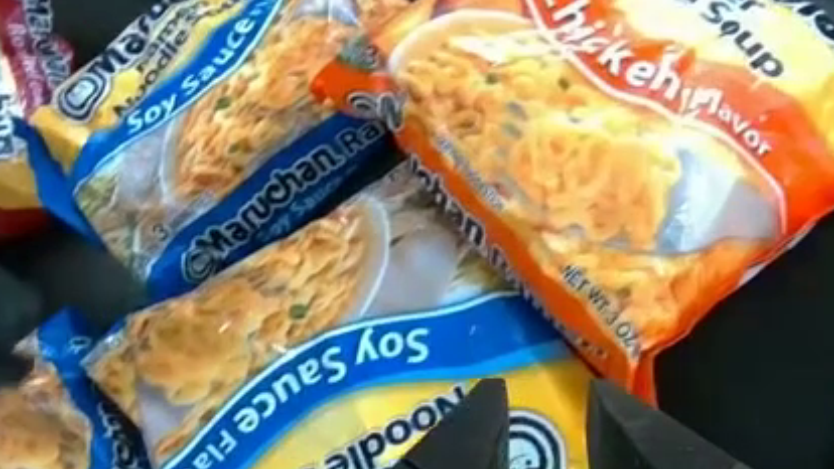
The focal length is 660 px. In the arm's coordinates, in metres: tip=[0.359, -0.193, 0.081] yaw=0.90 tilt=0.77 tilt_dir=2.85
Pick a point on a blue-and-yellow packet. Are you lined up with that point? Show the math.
Blue-and-yellow packet: pixel (200, 155)
Spot straight below the gripper: (610, 448)
Error right in the image ≈ -0.123 m
Error up in the image ≈ 0.097 m
Image right, in the arm's axes = (cos(yaw), sin(yaw)) = (cos(0.90), sin(0.90)) = (0.622, 0.783)
Image up, in the arm's axes = (-sin(yaw), cos(yaw)) = (-0.783, 0.622)
Move = error right * image right + error up * image up = -0.123 * (0.622, 0.783) + 0.097 * (-0.783, 0.622) = (-0.152, -0.036) m
Goal = tip + move = (0.359, -0.193) + (-0.152, -0.036) = (0.207, -0.229) m
Length of the move = sqrt((-0.152)^2 + (-0.036)^2) = 0.156 m
Lined up (within 0.02 m)? 0.156 >= 0.02, so no
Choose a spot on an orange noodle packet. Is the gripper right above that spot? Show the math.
Orange noodle packet: pixel (643, 111)
Spot straight below the gripper: (610, 448)
Error right in the image ≈ 0.016 m
Error up in the image ≈ 0.075 m
Image right, in the arm's axes = (cos(yaw), sin(yaw)) = (cos(0.90), sin(0.90)) = (0.622, 0.783)
Image up, in the arm's axes = (-sin(yaw), cos(yaw)) = (-0.783, 0.622)
Move = error right * image right + error up * image up = 0.016 * (0.622, 0.783) + 0.075 * (-0.783, 0.622) = (-0.049, 0.059) m
Goal = tip + move = (0.359, -0.193) + (-0.049, 0.059) = (0.310, -0.134) m
Length of the move = sqrt((-0.049)^2 + 0.059^2) = 0.077 m
Lined up (within 0.02 m)? 0.077 >= 0.02, so no
